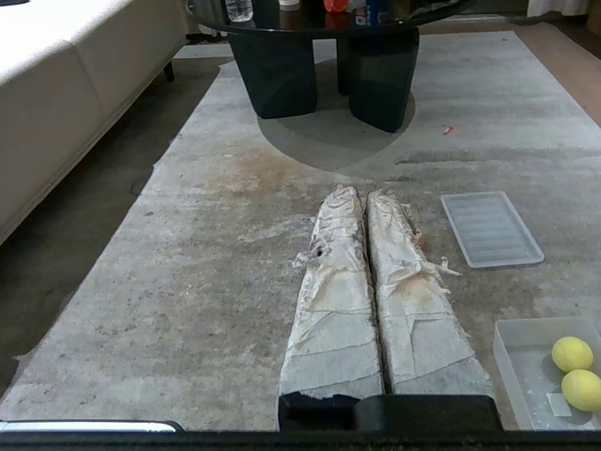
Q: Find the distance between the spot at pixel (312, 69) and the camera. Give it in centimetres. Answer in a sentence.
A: The camera is separated from the spot at pixel (312, 69) by 146.8 cm.
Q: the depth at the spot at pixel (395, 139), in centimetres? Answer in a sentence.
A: The camera is separated from the spot at pixel (395, 139) by 139.7 cm.
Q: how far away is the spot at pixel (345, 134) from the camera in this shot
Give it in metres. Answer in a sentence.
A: The spot at pixel (345, 134) has a depth from the camera of 1.459 m.
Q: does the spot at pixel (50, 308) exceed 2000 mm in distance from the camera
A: No.
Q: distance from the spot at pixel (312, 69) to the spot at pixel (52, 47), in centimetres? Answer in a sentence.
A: A string stretched from the spot at pixel (312, 69) to the spot at pixel (52, 47) would measure 79.4 cm.
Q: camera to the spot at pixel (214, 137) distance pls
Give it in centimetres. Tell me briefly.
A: The depth of the spot at pixel (214, 137) is 153.6 cm.
